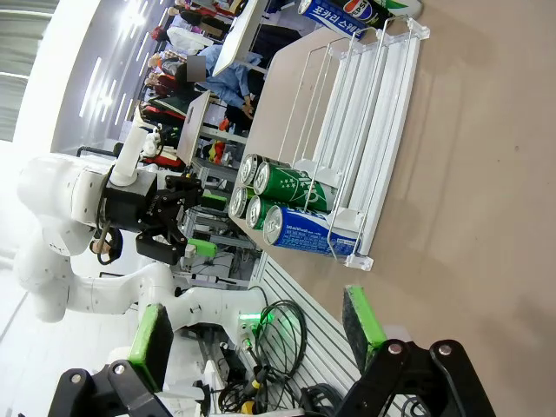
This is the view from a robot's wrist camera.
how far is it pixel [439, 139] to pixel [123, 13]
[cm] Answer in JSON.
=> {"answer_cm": 590.9}
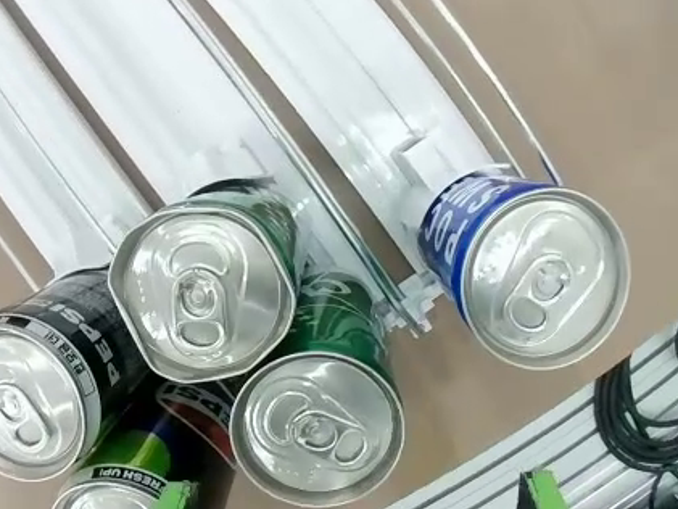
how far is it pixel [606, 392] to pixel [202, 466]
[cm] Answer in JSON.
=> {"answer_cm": 38.4}
